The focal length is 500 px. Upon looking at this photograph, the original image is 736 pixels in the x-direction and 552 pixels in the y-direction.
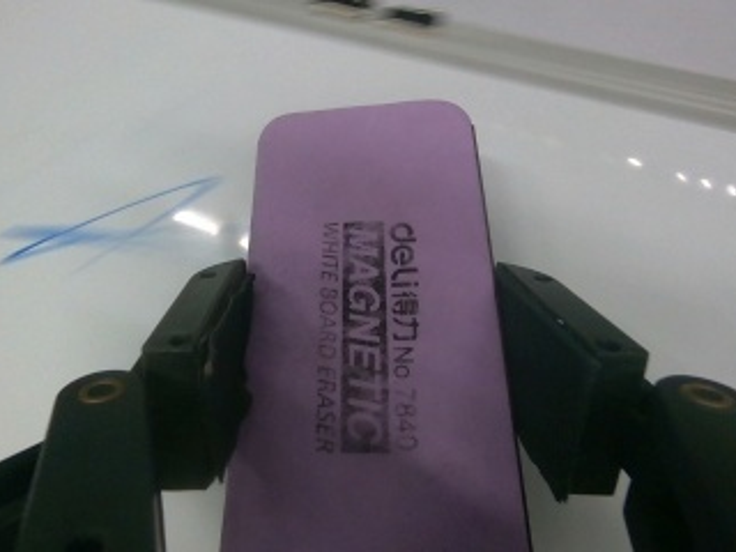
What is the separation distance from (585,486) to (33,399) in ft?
0.41

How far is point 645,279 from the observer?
0.13m

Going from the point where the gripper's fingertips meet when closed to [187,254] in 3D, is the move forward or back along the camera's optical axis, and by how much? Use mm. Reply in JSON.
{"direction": "forward", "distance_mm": 23}

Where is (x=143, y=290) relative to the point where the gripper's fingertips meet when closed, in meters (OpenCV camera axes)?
(-0.059, -0.004, 0.019)

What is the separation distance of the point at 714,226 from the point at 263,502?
0.430 feet

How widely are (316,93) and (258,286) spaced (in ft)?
0.29

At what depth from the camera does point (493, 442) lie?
80 millimetres

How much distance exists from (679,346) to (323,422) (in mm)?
92

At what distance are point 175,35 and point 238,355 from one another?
14.0cm

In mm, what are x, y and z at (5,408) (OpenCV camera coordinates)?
(-93, 34, 119)

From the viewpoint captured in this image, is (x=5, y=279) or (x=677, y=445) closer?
(x=677, y=445)

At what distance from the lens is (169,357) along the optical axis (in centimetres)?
6.6

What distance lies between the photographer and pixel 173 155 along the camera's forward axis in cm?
15.0

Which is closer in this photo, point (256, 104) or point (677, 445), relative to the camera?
point (677, 445)

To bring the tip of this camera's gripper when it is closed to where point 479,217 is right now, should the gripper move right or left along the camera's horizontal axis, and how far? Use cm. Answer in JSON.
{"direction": "right", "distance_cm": 2.3}

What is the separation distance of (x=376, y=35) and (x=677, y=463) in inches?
5.91

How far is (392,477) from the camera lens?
0.257 feet

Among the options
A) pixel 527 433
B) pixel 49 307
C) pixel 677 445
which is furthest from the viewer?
pixel 49 307

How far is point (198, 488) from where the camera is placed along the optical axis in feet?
0.24

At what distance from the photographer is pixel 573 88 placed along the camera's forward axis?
15.7 centimetres

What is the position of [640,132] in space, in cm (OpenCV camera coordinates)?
(7.7, -4.1, 15.0)

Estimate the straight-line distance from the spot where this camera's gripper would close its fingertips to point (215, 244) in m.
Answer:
0.05

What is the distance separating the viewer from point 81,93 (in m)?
0.16

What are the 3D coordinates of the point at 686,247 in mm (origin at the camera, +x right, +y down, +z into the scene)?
(81, -7, 136)

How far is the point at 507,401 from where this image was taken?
0.08 meters

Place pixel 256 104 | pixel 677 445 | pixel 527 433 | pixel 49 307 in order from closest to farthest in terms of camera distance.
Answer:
pixel 677 445, pixel 527 433, pixel 49 307, pixel 256 104

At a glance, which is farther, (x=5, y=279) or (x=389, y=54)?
(x=389, y=54)
